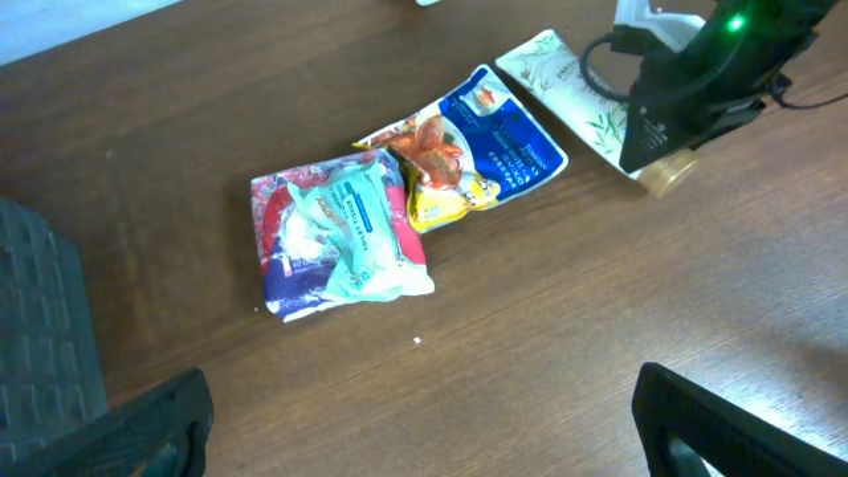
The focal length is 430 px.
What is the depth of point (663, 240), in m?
0.40
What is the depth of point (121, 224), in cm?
42.4
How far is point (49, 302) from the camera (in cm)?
34.0
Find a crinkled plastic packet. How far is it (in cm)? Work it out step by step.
Pixel: (481, 154)
Endpoints: (409, 188), (528, 114)
Size in pixels = √((528 - 409)² + (188 - 114)²) = 140 px
Actual size ≈ 13.3 cm
Depth = focal length · actual size / size in pixels = 430 · 13.3 / 140 = 40.9 cm
